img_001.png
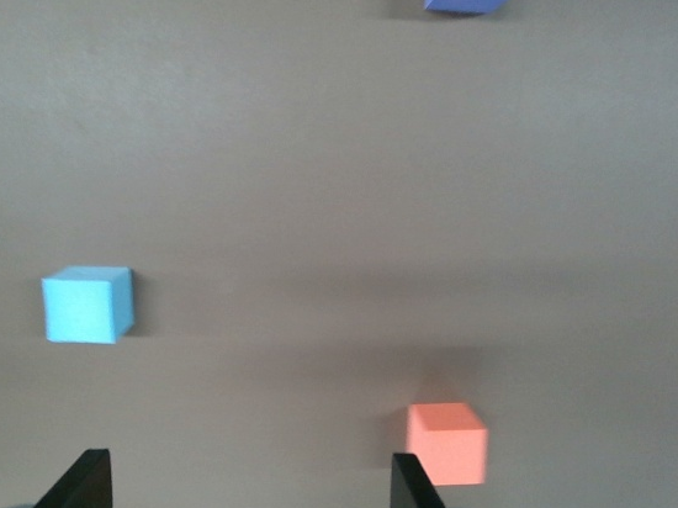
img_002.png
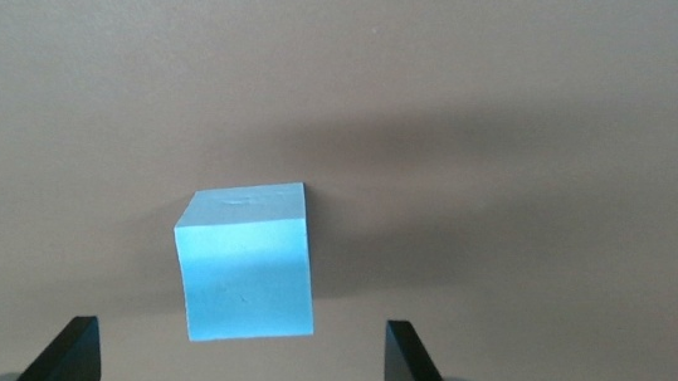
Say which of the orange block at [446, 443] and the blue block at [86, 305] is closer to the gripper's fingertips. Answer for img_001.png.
the blue block
